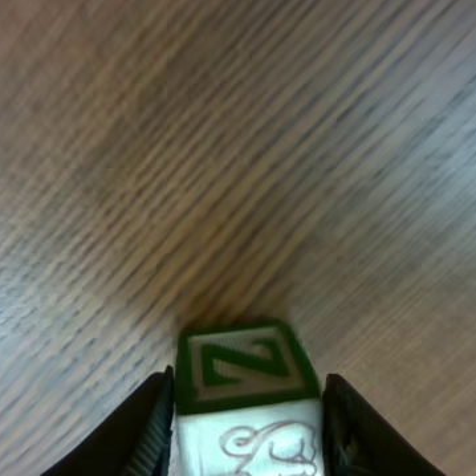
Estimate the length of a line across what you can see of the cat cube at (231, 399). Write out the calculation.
Actual size ≈ 2.9 cm
Edges: (175, 401), (318, 397)
Size in the image = √((318 − 175)² + (401 − 397)²) = 143 px
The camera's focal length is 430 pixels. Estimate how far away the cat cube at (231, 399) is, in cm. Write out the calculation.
Depth = focal length × actual size ÷ size in the image = 430 × 2.9 ÷ 143 = 8.7 cm
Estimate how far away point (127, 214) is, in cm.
9.6
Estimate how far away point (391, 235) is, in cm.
11.3
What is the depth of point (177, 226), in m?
0.099
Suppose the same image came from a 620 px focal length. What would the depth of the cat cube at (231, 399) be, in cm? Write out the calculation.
Depth = focal length × actual size ÷ size in the image = 620 × 2.9 ÷ 143 = 12.6 cm
